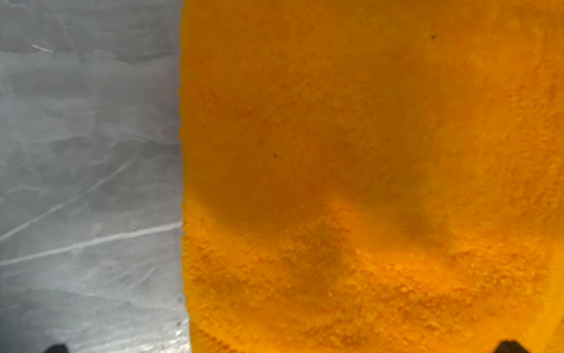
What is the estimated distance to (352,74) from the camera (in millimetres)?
107

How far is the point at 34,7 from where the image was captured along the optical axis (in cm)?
12.1

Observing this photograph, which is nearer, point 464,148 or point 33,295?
point 464,148

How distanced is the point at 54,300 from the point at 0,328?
0.018m

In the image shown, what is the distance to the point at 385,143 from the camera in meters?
0.114

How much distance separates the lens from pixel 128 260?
14.2 centimetres

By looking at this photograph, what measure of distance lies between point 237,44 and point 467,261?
0.295 ft

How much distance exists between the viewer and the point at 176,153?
13.6cm

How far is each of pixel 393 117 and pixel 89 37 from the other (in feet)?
0.304

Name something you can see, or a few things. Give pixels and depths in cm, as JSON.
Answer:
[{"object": "folded orange towel", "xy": [394, 152], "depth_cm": 11.6}]

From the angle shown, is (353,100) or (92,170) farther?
(92,170)

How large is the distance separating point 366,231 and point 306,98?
1.57 inches

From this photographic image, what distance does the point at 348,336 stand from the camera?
0.126 meters

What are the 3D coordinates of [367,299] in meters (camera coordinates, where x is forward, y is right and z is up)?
(0.126, 0.025, -0.032)

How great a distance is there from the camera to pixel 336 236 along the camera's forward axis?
121mm

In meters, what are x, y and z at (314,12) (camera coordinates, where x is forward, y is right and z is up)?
(0.099, 0.008, 0.038)

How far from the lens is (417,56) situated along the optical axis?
107 millimetres
